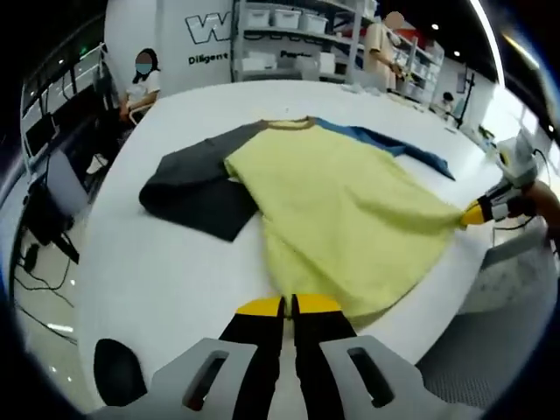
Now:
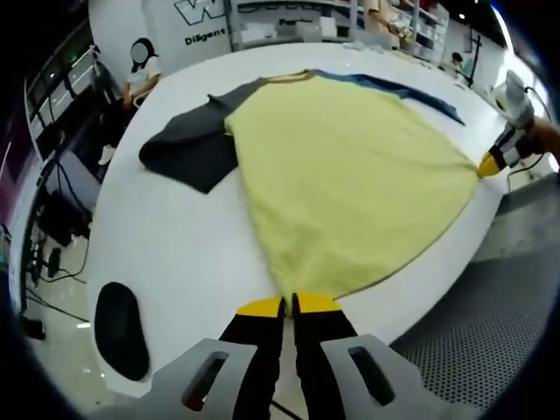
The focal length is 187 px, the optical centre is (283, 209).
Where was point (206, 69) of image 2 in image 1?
[206, 97]
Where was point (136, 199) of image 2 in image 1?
[132, 242]
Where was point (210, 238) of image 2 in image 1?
[216, 302]
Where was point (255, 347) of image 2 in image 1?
on the gripper
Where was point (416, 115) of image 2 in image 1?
[408, 172]
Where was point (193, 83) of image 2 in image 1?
[192, 112]
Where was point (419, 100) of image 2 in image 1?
[412, 156]
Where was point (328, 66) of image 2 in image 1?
[326, 112]
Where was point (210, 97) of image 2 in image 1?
[210, 137]
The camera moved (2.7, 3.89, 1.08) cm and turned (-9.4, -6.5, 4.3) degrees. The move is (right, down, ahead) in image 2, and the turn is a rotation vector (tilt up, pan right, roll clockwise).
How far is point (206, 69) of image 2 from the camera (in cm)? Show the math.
Same point in image 1: (206, 97)
Lens distortion: too large to triangulate
Estimated depth: about 53.6 cm
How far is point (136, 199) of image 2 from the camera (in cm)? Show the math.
Same point in image 1: (132, 242)
Lens distortion: too large to triangulate
Estimated depth: about 19.3 cm
